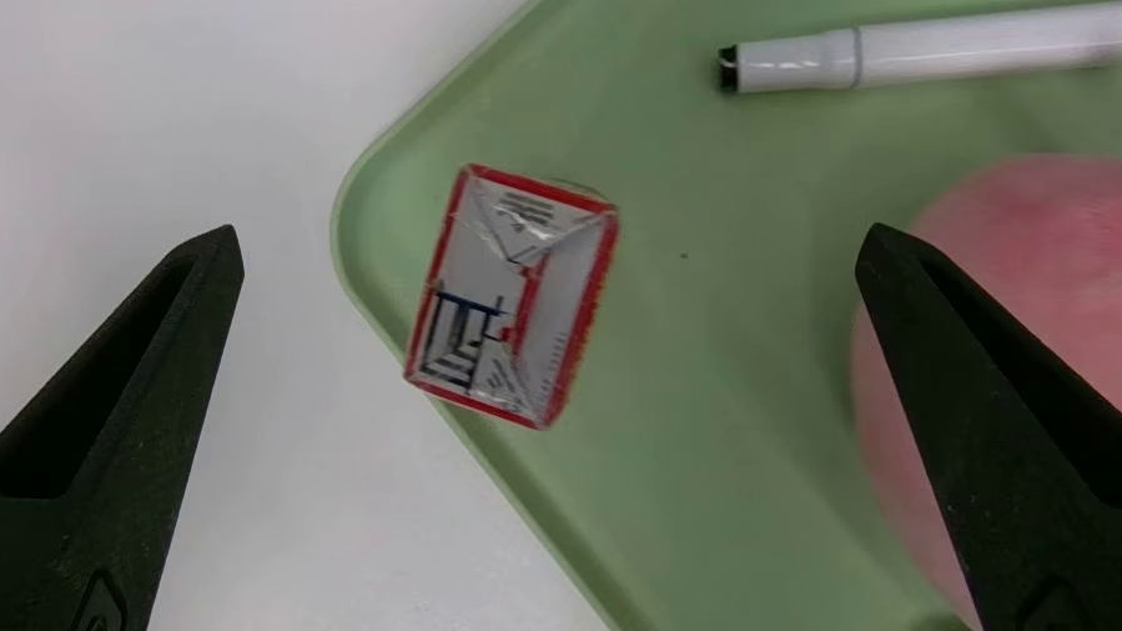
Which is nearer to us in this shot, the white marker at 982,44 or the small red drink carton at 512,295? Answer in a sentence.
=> Looking at the white marker at 982,44 and the small red drink carton at 512,295, the camera sits closer to the small red drink carton.
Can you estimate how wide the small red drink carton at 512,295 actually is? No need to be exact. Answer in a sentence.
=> The width of the small red drink carton at 512,295 is 3 cm.
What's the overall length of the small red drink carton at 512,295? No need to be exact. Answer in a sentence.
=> Based on the photo, the length of the small red drink carton at 512,295 is estimated at 5 cm.
